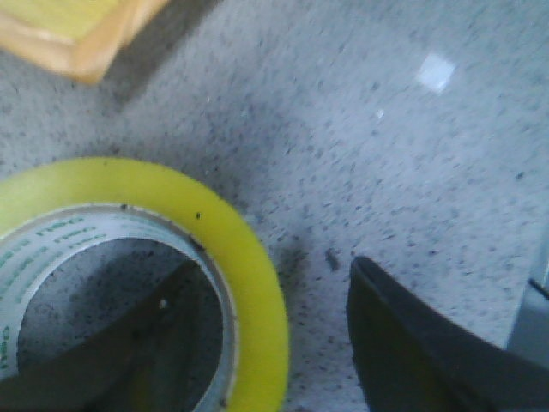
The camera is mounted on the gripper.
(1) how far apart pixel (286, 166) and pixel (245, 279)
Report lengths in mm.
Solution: 76 mm.
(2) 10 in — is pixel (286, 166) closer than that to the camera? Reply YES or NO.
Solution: YES.
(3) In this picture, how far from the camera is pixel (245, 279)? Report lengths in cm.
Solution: 12.7 cm.
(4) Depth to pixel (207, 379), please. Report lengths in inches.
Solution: 6.3 in.
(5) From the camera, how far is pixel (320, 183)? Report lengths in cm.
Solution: 19.2 cm.
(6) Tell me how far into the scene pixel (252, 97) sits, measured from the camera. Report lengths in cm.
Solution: 19.9 cm.
